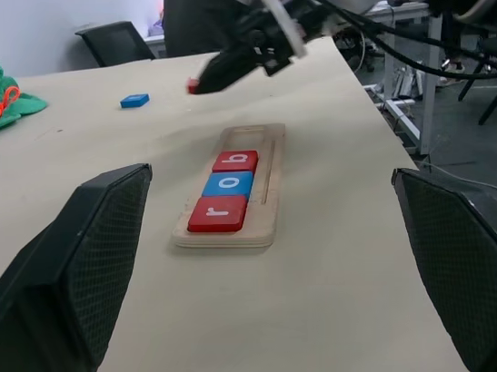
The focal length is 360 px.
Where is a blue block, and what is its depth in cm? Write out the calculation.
Location: (223, 183)
Endpoints: (206, 182), (251, 186)
Span in the image = √((251 − 206)² + (186 − 182)²) = 45 px
Actual span ≈ 3.2 cm
Depth = focal length × actual span ÷ span in the image = 360 × 3.2 ÷ 45 = 25.6 cm
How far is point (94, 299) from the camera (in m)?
0.064
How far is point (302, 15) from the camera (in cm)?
28.7
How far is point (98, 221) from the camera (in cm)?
6.6
